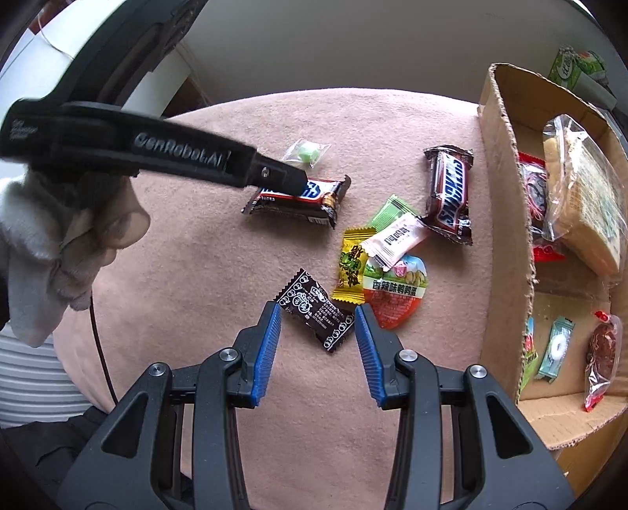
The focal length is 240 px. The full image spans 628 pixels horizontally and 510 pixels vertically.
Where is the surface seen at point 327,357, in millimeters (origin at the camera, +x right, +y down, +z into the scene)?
(8, 69, 143)

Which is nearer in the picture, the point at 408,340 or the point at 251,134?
the point at 408,340

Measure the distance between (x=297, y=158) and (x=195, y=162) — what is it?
5.10 inches

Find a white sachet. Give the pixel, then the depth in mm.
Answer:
[397,237], 139 mm

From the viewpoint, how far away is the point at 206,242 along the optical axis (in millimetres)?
188

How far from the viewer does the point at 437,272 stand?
0.464 ft

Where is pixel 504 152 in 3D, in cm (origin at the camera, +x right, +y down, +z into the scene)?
(11.3, -5.7, 10.4)

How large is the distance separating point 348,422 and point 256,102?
29.8 cm

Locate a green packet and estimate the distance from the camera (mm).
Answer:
(389, 212), 157 mm

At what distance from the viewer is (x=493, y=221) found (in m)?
0.14

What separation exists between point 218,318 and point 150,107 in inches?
27.07

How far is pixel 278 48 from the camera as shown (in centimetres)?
48.2

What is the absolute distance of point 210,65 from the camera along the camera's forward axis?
536 millimetres

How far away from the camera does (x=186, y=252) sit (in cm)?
19.1

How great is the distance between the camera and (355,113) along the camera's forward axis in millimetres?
188

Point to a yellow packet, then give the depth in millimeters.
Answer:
(351,267), 143 millimeters

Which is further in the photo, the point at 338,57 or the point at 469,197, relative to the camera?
the point at 338,57

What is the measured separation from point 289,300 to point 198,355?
0.304ft

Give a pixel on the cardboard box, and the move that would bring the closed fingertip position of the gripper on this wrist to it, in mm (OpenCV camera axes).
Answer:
(506, 220), offset (111, -53, -21)

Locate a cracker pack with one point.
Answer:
(585, 204)

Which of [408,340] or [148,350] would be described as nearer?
[408,340]

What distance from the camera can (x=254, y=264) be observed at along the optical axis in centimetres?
17.2

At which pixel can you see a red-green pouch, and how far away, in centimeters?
[397, 294], 13.1 centimeters
